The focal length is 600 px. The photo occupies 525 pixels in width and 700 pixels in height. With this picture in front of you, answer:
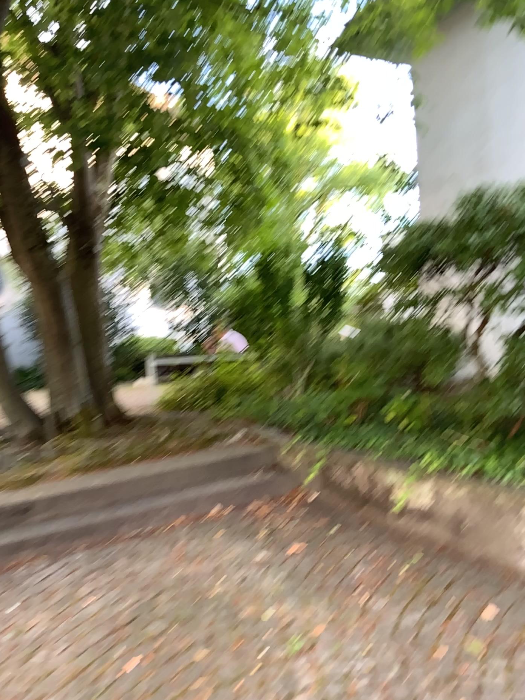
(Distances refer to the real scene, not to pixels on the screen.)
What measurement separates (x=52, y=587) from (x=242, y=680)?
1344 mm

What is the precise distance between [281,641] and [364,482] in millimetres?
1961

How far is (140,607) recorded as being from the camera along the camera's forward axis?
8.97 ft

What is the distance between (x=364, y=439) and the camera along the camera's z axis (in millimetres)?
4141

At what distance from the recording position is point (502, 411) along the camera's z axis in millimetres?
3286

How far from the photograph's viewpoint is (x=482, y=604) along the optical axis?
247 centimetres

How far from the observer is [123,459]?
15.1 ft

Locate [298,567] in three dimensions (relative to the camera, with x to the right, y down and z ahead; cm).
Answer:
(18, 107, 297)

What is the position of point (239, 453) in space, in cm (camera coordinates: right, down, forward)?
(-18, 81, 465)

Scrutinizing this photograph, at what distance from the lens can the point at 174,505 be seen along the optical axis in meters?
4.01

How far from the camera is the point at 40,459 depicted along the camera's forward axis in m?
4.65

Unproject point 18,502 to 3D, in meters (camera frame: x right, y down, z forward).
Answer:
(-1.56, 0.98, 3.85)

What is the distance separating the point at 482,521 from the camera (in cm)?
317

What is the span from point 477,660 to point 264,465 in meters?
2.66

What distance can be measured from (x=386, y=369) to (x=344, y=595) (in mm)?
2308

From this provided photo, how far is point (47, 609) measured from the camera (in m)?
2.79

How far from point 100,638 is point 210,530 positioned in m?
1.16

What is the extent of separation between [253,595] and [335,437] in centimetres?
177
